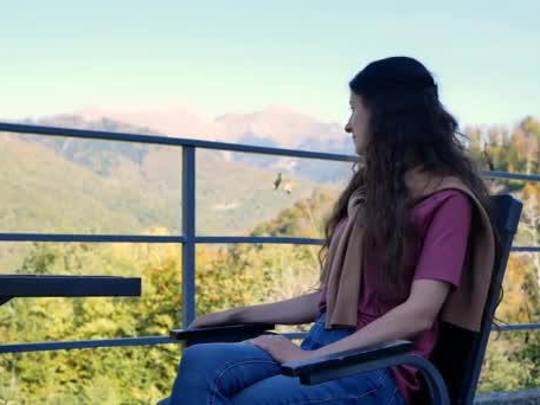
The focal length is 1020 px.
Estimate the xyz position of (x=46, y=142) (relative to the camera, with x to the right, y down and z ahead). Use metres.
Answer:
(-6.92, -1.85, 31.47)

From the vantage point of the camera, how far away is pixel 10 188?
1051 inches

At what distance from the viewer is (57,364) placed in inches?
589

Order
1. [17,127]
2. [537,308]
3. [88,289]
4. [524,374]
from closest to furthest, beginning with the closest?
[88,289], [17,127], [524,374], [537,308]

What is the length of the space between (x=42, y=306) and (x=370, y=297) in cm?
1501

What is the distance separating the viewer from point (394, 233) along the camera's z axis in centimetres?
188

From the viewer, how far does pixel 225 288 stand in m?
14.4

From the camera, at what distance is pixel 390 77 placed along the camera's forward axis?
199 centimetres

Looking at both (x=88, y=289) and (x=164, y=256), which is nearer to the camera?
(x=88, y=289)

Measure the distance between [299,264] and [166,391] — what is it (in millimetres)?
3069

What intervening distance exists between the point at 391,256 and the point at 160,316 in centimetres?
1248

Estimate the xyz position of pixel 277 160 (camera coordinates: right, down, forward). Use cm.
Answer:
(32, -174, 4216)

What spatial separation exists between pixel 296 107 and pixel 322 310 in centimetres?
5183

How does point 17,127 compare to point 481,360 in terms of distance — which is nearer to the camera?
point 481,360

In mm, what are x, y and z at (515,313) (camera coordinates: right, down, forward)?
(4866, 2193, 20175)

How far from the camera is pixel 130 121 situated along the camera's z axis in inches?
1836

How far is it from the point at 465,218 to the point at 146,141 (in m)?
1.21

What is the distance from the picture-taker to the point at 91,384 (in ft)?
48.3

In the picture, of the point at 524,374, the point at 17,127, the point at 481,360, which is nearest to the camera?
the point at 481,360

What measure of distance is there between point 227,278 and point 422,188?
1276cm

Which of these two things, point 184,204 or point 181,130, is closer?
point 184,204

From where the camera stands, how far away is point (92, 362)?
49.5 ft

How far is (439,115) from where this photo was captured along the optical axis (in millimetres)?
2026
